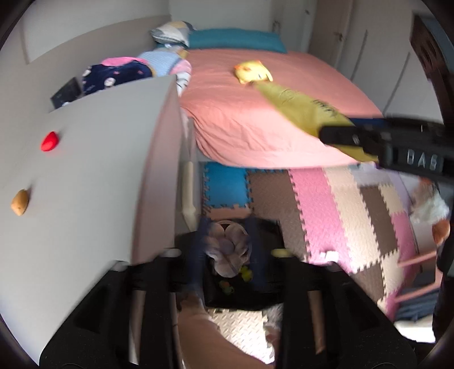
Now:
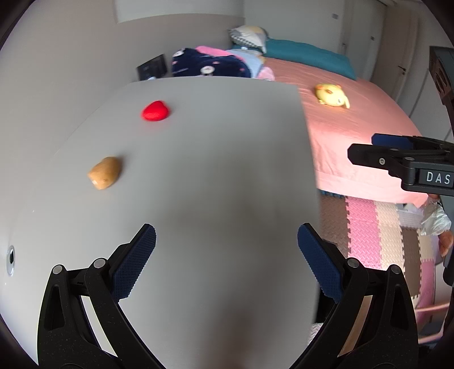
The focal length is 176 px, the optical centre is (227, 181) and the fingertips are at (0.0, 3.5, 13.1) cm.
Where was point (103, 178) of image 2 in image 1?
[17, 207]
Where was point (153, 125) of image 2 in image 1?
[49, 154]
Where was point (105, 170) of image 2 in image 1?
[17, 201]
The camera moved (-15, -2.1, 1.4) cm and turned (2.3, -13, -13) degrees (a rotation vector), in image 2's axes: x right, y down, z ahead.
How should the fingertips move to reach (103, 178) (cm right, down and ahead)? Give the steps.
Match in image 1: (17, 207)
Lens distortion: too large to triangulate
Estimated depth: about 16.7 cm
Right of the camera: about -14.5 cm
Down from the camera: about -0.3 cm
From the fingertips = (right, down, depth) - fingertips = (-14.5, -0.3, 16.7) - (0.0, 3.5, 13.1) = (-14.5, -3.8, 3.6) cm
Between the fingers? no
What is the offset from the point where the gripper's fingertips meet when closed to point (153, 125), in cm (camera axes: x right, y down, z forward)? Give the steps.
Match in image 1: (49, 154)
Lens distortion: too large to triangulate
Estimated depth: about 25.6 cm
Right of the camera: about -12.0 cm
Down from the camera: about -9.1 cm
From the fingertips = (right, down, depth) - fingertips = (-12.0, -9.1, 25.6) - (0.0, 3.5, 13.1) = (-12.0, -12.6, 12.5) cm
Between the fingers? no
